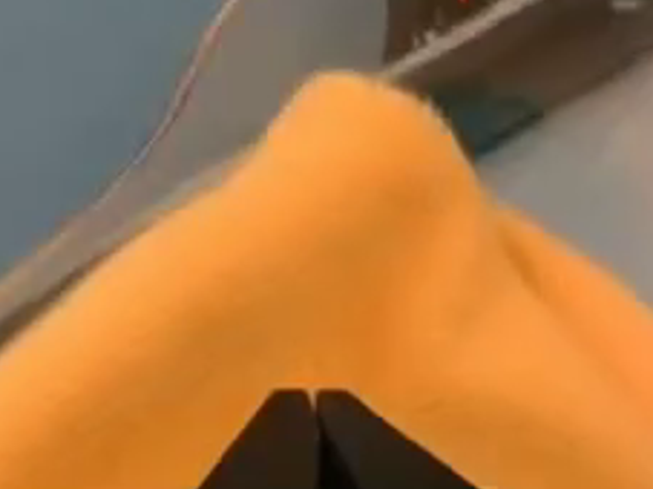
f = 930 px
depth reading for the spot at (4, 4) - 122 cm
the spot at (274, 450) camera depth - 9 cm
real distance the spot at (346, 444) to the spot at (487, 99) - 13 cm
